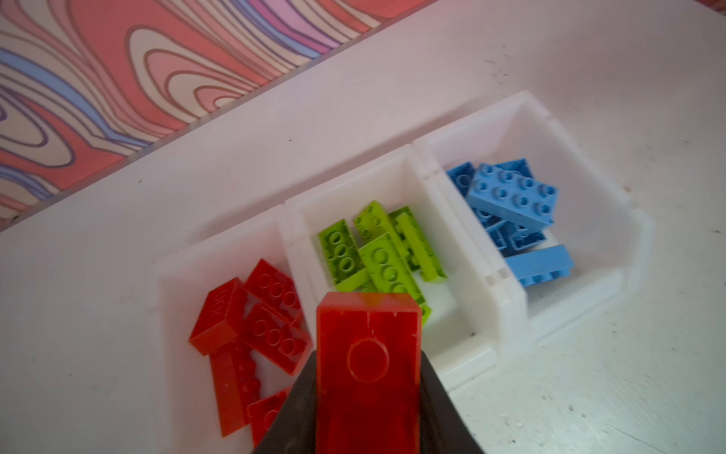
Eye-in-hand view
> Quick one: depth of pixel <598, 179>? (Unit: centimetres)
19.9 centimetres.
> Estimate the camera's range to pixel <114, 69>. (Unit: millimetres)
310 millimetres.
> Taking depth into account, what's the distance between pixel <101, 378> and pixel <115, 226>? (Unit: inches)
6.4 inches.
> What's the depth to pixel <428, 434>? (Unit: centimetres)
6.6 centimetres.
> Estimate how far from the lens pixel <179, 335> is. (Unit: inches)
7.8 inches.
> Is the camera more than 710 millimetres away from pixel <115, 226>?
No.
